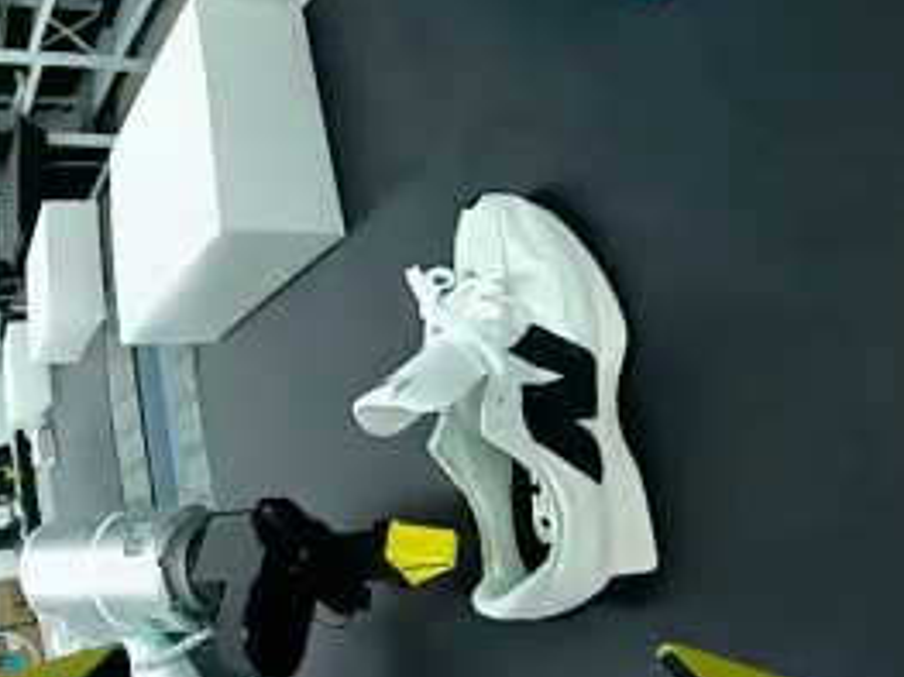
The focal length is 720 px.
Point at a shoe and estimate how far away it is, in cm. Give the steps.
Location: (517, 365)
Opposite edges: (433, 270), (623, 572)
Apparent size = sqrt((623 - 433)^2 + (572 - 270)^2) = 357 px
Actual size: about 24.1 cm
Distance from the camera = focal length * actual size / apparent size = 720 * 24.1 / 357 = 48.6 cm
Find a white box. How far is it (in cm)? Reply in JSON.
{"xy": [225, 204], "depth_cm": 64.7}
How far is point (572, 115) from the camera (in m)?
0.480
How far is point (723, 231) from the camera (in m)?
0.396
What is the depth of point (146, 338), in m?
0.919
